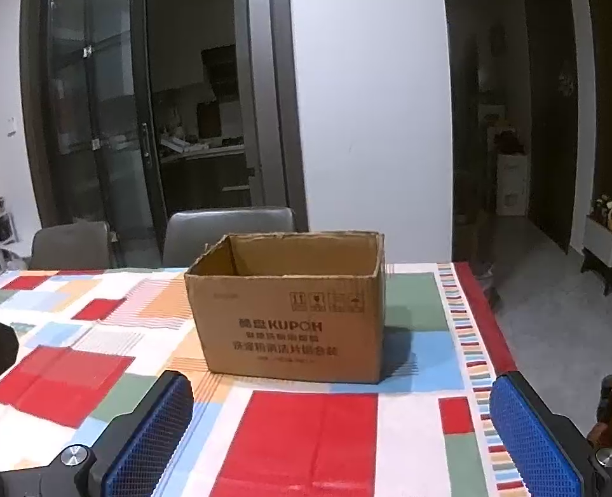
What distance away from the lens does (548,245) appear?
2.626m

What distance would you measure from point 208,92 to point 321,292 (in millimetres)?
3950

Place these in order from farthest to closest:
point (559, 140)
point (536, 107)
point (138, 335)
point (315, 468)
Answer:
1. point (536, 107)
2. point (559, 140)
3. point (138, 335)
4. point (315, 468)

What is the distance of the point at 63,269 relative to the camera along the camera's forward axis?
100.7 cm

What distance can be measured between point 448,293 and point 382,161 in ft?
3.043

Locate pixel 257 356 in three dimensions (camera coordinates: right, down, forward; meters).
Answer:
(-0.062, 0.135, 0.481)

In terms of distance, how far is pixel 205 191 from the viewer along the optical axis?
12.314 feet

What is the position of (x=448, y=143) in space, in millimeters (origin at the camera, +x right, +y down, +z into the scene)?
(544, -412, 1411)

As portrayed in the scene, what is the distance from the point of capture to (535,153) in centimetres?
298.2

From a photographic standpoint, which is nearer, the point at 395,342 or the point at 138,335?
the point at 395,342

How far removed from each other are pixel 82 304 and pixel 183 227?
0.332m

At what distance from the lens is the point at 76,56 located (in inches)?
64.95

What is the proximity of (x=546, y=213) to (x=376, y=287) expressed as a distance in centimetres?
310.2

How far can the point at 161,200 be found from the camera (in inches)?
71.96

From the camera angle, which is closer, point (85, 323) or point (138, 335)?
point (138, 335)

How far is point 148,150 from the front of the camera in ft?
5.698

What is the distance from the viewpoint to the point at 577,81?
2.019 m

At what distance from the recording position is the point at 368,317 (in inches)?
16.63

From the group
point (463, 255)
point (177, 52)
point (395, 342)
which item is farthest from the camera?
point (177, 52)

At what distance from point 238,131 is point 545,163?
2.954 metres

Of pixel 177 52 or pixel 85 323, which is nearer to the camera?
pixel 85 323

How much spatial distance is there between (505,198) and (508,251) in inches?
36.15

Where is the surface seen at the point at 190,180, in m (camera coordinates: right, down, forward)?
(-1.151, -0.669, 3.737)
